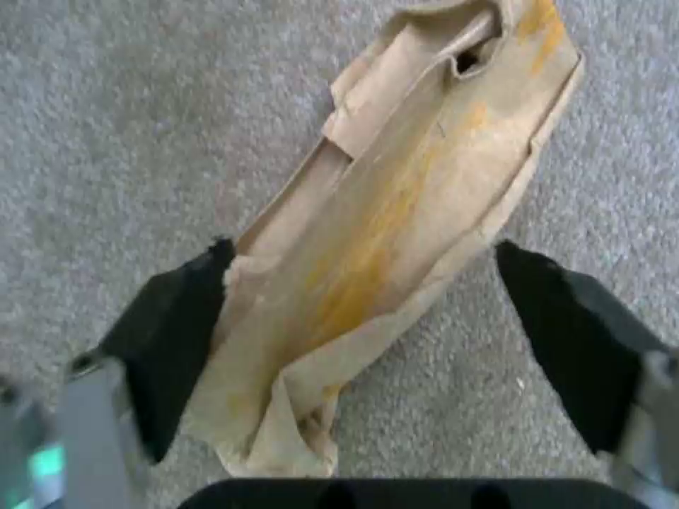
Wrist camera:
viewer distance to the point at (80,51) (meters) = 0.148
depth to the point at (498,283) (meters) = 0.156
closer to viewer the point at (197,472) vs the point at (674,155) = point at (197,472)
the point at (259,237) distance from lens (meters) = 0.143
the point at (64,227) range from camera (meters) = 0.138
